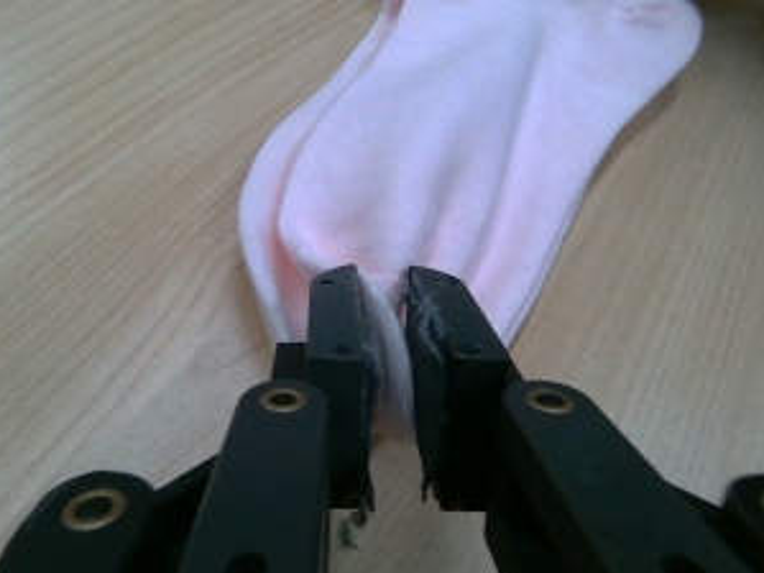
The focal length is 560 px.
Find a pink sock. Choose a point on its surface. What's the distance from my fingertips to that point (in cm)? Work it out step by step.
Where the fingertips would meet: at (374, 344), depth ≈ 11.4 cm
Pink sock: at (422, 170), depth ≈ 11.3 cm
Ahead = object depth - fingertip depth = 11.3 - 11.4 = -0.1 cm
Right of the fingertips ≈ 1.0 cm
Down from the fingertips ≈ -3.5 cm
Straight-line distance = √(ahead² + right² + down²) = √((-0.1)² + 1.0² + (-3.5)²) = 3.6 cm
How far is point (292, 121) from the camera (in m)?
0.138
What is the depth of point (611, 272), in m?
0.141
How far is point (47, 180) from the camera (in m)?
0.128
